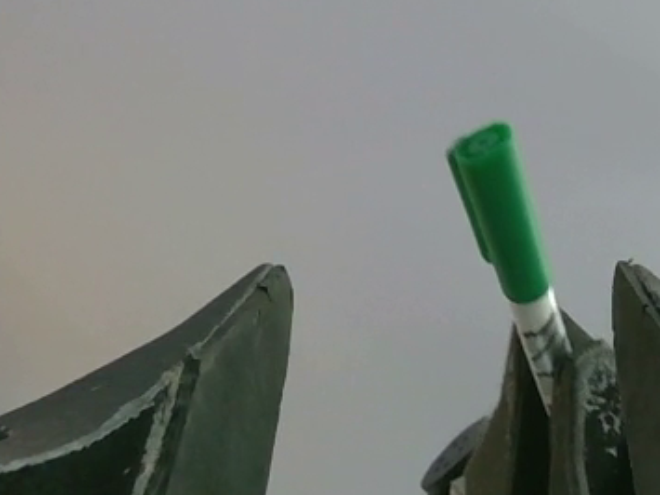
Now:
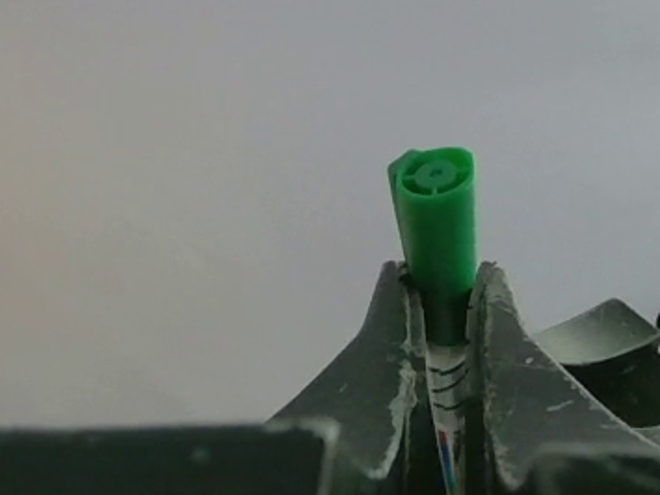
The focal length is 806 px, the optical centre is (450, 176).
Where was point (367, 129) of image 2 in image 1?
[443, 222]
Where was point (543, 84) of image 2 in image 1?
[616, 178]
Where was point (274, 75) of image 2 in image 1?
[355, 171]
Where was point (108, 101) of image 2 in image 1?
[203, 196]
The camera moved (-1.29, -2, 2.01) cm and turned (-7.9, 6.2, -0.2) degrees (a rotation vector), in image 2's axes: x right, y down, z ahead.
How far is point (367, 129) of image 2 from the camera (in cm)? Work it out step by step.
Same point in image 1: (443, 222)
Lens distortion: small
Corrected for the turn = (443, 222) rotated by (7.9, -6.2, 0.2) degrees = (355, 110)
Parallax in y = 110 − 129 = -19 px
Pixels from centre = 110 − 176 = -66 px
Depth = (focal length × move down − pixels from centre × move ahead) ÷ parallax = (806 × (-2) − (-66) × 2.01) ÷ (-19) = (-1612 − (-132.66)) ÷ (-19) = -1479.34 ÷ (-19) = 77.9 cm
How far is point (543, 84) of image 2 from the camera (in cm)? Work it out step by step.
Same point in image 1: (616, 178)
Lens distortion: small
Corrected for the turn = (616, 178) rotated by (7.9, -6.2, 0.2) degrees = (528, 67)
Parallax in y = 67 − 84 = -17 px
Pixels from centre = 67 − 176 = -109 px
Depth = (focal length × move down − pixels from centre × move ahead) ÷ parallax = (806 × (-2) − (-109) × 2.01) ÷ (-17) = (-1612 − (-219.09)) ÷ (-17) = -1392.91 ÷ (-17) = 81.9 cm
